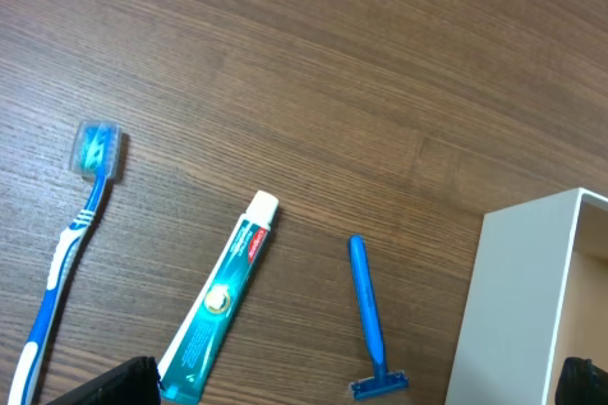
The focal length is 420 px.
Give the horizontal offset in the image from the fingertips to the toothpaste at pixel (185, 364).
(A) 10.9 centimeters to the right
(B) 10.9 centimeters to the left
(B)
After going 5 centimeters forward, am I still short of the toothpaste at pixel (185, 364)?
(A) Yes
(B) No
(A)
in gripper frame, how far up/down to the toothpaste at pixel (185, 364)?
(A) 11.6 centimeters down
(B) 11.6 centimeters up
(A)
